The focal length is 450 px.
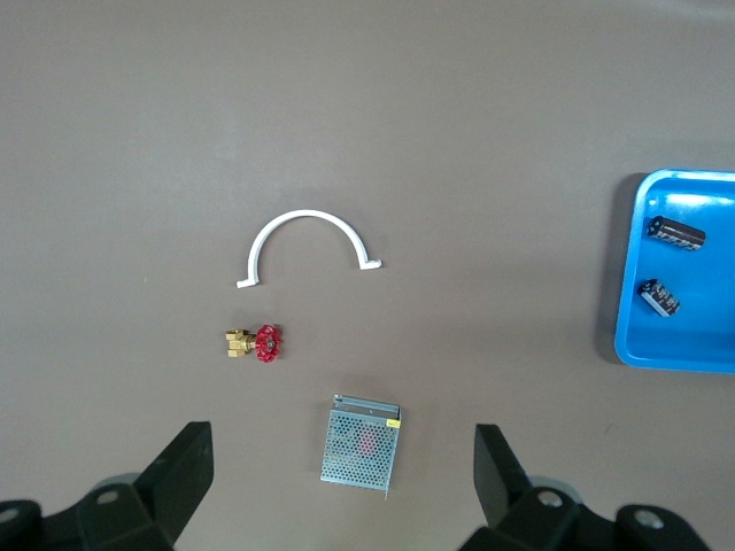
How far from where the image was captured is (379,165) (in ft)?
1.98

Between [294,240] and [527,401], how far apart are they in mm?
407

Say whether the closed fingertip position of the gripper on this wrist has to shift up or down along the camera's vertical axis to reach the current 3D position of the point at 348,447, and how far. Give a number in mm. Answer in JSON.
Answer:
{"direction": "down", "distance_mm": 175}

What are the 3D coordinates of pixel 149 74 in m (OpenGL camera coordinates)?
(-0.300, 0.280, -0.598)

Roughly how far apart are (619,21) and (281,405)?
0.69 metres

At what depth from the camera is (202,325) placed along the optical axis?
0.65m

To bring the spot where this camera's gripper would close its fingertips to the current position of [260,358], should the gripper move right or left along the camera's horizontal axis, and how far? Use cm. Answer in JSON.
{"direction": "left", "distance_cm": 14.2}

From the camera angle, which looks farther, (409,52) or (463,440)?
(463,440)

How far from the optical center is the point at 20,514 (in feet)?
0.32

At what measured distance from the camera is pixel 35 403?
674 millimetres

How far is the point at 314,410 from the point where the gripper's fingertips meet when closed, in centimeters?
51.7

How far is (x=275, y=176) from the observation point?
612 millimetres

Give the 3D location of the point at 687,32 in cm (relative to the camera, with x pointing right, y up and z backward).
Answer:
(40.4, 31.7, -56.5)

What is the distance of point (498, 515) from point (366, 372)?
1.755 feet

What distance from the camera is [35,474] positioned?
2.268 feet

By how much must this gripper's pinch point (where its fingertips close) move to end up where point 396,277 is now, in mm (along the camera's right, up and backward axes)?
(46, 67, -460)

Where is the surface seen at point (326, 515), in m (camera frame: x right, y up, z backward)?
(-0.069, -0.364, -0.683)

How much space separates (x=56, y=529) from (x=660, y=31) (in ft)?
2.44

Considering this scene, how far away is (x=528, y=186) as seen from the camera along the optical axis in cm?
60.0

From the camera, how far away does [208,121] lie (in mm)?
604

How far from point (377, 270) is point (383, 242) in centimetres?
3.9

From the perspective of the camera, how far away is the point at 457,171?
60.1 centimetres

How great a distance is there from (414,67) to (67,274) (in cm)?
57.3

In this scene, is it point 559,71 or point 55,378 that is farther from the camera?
point 55,378

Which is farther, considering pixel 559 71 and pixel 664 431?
pixel 664 431
